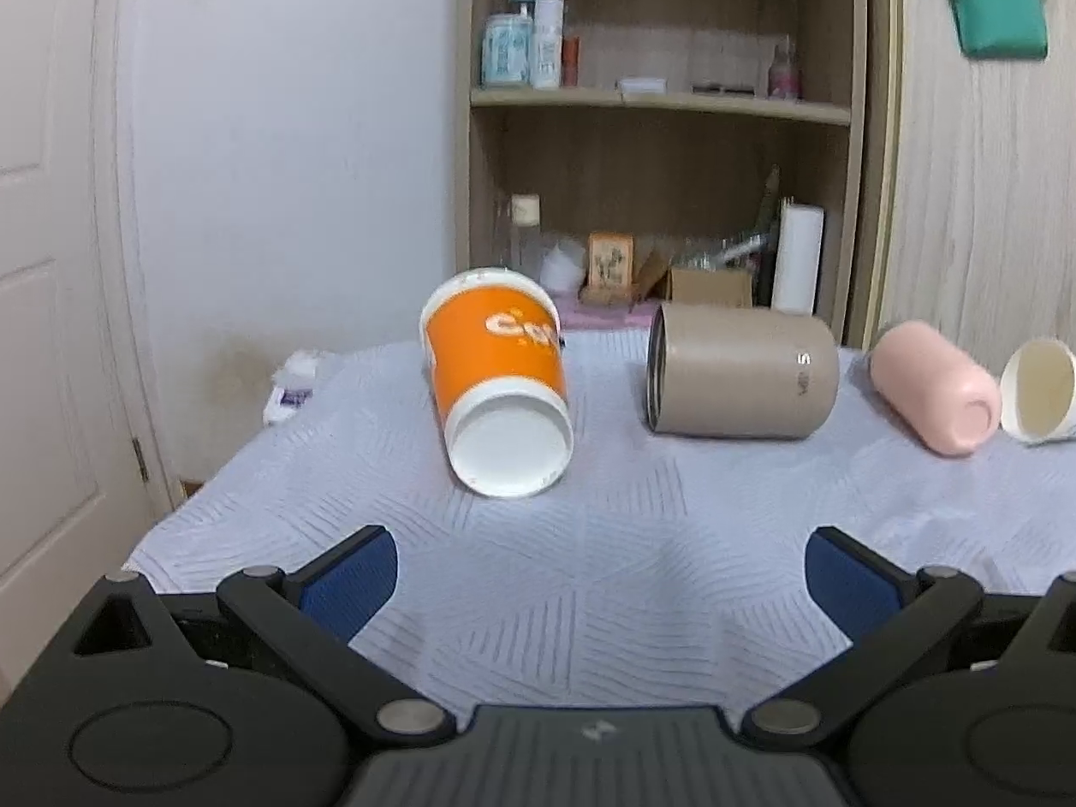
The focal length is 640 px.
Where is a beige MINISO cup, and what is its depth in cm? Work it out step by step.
Position in the image: (726, 370)
Edges: (739, 438), (747, 309)
Span in pixels = sqrt((747 - 739)^2 + (438 - 309)^2) = 129 px
Actual span ≈ 7.4 cm
Distance = focal length * actual span / span in pixels = 640 * 7.4 / 129 = 36.7 cm
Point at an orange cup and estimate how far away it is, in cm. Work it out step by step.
Position in the image: (489, 327)
Edges: (433, 394), (563, 372)
Span in pixels = sqrt((563 - 433)^2 + (394 - 372)^2) = 132 px
Actual span ≈ 6.8 cm
Distance = focal length * actual span / span in pixels = 640 * 6.8 / 132 = 33.0 cm
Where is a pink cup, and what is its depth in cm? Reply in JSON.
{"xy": [926, 377], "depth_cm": 36.1}
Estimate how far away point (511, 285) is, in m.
0.386
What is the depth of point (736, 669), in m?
0.202
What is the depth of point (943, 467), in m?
0.337
